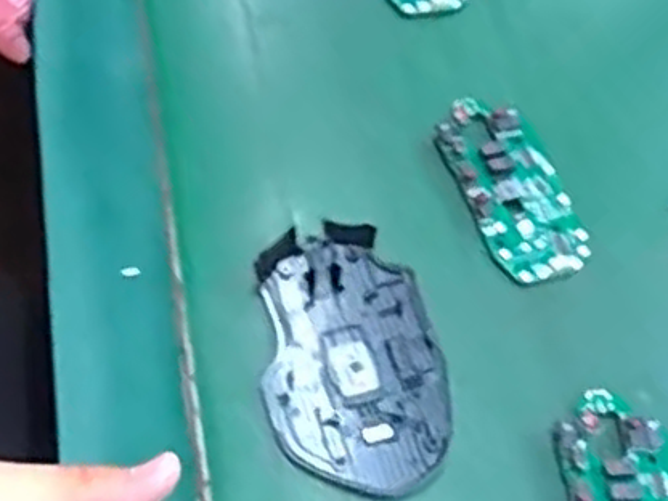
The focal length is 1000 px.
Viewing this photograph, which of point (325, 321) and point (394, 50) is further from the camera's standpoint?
point (394, 50)

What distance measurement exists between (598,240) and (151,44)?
0.761ft

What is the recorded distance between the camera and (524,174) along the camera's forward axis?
1.542 ft

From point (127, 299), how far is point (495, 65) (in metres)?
0.22

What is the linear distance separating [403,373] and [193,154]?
0.457 ft

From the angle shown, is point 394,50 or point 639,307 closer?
point 639,307

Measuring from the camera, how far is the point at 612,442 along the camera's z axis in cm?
40.8

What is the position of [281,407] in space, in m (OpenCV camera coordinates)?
(-0.021, 0.063, 0.408)

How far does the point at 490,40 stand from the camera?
1.689ft

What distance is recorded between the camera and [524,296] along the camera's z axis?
0.44 metres

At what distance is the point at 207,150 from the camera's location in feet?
1.51

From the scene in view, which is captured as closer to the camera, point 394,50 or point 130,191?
point 130,191

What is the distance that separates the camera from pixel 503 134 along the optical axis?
1.567ft

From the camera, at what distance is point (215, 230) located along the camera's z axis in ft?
1.46

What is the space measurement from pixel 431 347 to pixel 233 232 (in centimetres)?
10.0

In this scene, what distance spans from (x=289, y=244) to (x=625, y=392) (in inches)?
6.08

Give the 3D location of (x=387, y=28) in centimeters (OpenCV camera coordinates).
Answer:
(2.7, -11.4, 51.2)

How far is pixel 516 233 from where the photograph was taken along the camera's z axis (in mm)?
455

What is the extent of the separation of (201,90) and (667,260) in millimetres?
229

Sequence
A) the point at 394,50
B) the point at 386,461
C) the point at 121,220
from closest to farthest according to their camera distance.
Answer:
the point at 386,461
the point at 121,220
the point at 394,50

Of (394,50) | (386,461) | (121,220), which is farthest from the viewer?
(394,50)

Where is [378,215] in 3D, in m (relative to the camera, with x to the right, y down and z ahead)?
(0.020, -0.016, 0.452)

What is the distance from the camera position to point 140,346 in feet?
1.37
